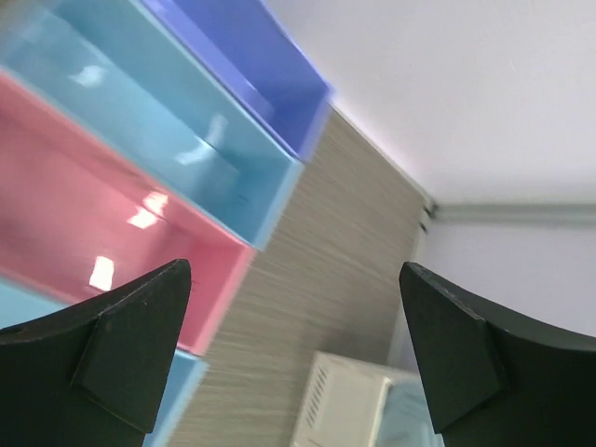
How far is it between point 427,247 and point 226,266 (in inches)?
18.43

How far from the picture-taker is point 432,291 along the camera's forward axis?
11.2cm

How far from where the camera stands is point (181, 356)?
0.21m

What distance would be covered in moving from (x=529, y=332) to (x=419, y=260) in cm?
56.7

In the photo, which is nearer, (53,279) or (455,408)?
(455,408)

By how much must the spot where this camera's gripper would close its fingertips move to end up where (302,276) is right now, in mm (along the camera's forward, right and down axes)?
(232, 6, 37)

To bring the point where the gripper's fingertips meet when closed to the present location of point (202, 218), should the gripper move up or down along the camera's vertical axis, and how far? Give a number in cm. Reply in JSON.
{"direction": "up", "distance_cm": 2.1}

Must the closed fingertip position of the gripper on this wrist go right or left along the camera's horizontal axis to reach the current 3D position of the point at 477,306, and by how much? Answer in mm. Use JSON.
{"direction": "right", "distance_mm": 49}

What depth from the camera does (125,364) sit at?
9.5cm

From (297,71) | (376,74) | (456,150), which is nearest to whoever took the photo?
(297,71)

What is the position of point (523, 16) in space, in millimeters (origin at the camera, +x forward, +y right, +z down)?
(260, 162, -149)

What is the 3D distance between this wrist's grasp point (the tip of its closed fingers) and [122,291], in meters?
0.07

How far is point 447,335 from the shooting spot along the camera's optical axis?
0.10 m

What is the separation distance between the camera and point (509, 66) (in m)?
0.31

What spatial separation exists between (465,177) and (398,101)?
0.19 m

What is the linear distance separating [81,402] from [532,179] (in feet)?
1.75

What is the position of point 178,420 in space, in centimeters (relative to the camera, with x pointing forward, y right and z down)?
(28.8, -9.7, 15.7)

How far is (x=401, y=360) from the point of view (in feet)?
1.75

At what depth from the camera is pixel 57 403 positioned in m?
0.07

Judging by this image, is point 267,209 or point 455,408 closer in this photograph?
point 455,408

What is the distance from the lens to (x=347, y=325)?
438 millimetres

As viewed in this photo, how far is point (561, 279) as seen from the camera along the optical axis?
1.588ft

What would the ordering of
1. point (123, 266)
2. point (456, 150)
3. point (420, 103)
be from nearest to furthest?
point (123, 266), point (420, 103), point (456, 150)

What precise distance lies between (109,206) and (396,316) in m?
0.41

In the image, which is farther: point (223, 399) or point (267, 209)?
point (223, 399)

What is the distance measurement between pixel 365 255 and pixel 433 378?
352 millimetres

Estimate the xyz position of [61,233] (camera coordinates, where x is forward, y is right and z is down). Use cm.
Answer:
(22.7, -14.9, 0.6)
